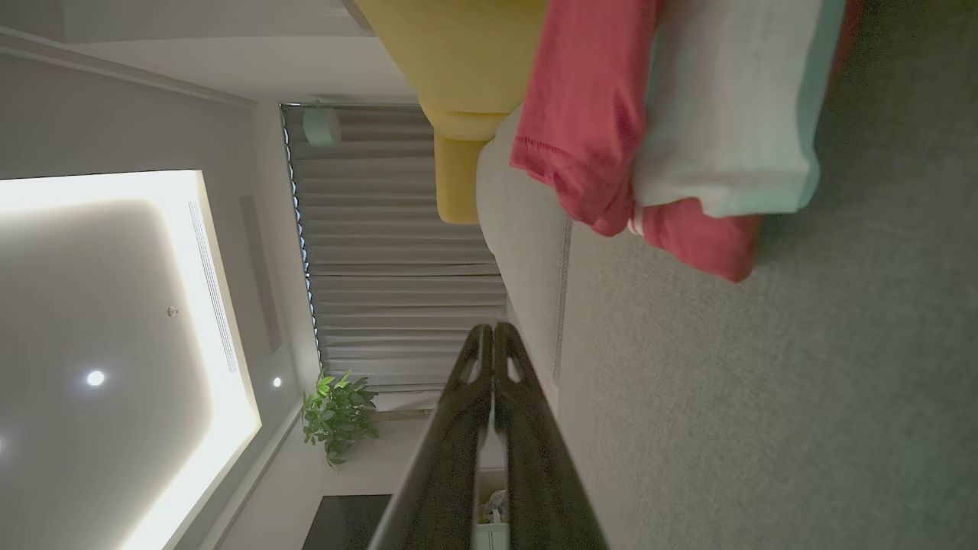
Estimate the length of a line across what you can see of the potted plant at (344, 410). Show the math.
True span: about 72.4 cm
Edge pixels: (305, 441), (369, 391)
Apparent span = sqrt((369 - 305)^2 + (441 - 391)^2) = 81 px
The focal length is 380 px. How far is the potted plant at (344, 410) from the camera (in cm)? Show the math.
Depth = focal length * true span / apparent span = 380 * 72.4 / 81 = 339.7 cm
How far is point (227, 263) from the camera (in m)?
2.973
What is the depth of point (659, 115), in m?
0.133
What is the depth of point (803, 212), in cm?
12.1
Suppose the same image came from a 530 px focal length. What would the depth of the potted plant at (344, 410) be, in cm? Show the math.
Depth = focal length * true span / apparent span = 530 * 72.4 / 81 = 473.7 cm
